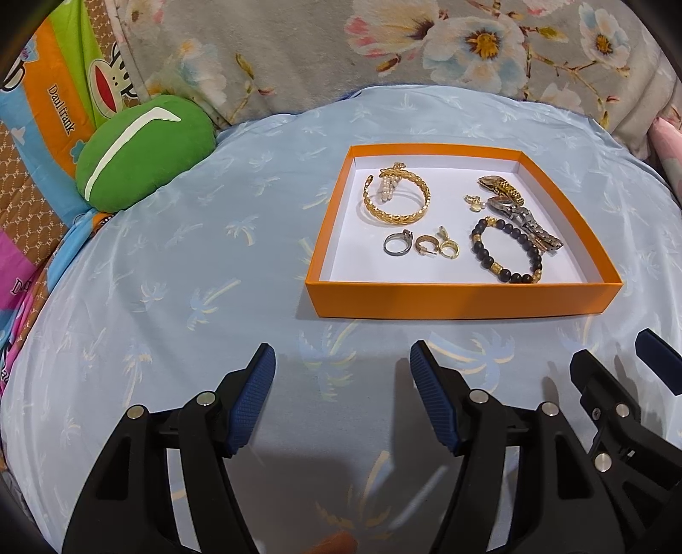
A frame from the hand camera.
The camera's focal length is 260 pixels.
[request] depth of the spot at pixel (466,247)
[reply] 0.179 m from the camera.
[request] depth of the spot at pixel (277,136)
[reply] 0.393 m from the camera.
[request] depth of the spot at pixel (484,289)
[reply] 0.118 m from the camera.
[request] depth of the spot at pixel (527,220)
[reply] 0.174 m from the camera.
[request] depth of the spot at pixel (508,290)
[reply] 0.115 m from the camera.
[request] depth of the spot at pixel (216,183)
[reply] 0.345 m from the camera.
